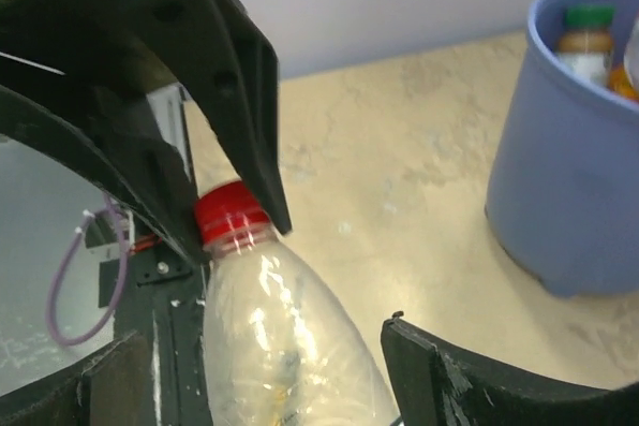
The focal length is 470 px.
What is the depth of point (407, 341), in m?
0.111
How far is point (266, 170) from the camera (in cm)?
17.2
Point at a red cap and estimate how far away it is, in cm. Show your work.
Pixel: (228, 211)
Endpoints: (196, 220), (256, 200)
Span in the image = √((256 − 196)² + (220 − 200)²) = 63 px
Real span ≈ 2.5 cm
Depth = focal length × real span / span in the image = 470 × 2.5 / 63 = 18.7 cm
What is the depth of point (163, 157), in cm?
18.4
